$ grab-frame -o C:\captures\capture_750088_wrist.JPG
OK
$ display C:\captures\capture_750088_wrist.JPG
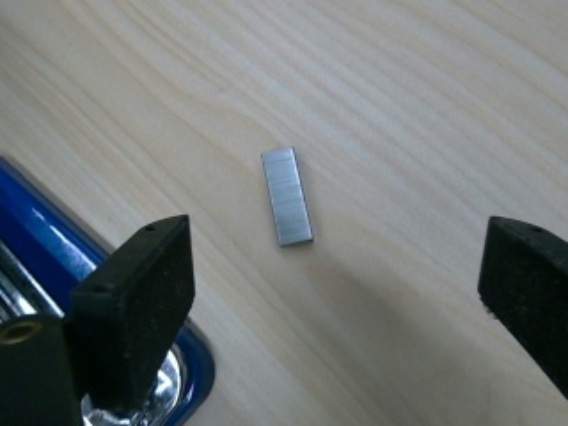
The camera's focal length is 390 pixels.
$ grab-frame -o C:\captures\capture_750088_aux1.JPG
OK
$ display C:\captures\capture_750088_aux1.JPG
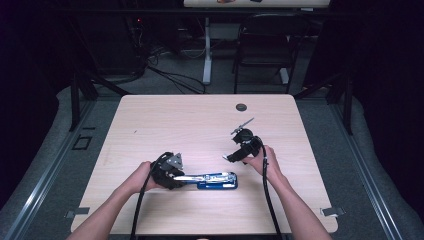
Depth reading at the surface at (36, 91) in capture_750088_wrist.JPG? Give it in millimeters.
173 millimeters

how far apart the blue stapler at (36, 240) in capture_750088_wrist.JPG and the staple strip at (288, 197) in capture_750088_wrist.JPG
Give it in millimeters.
95 millimeters

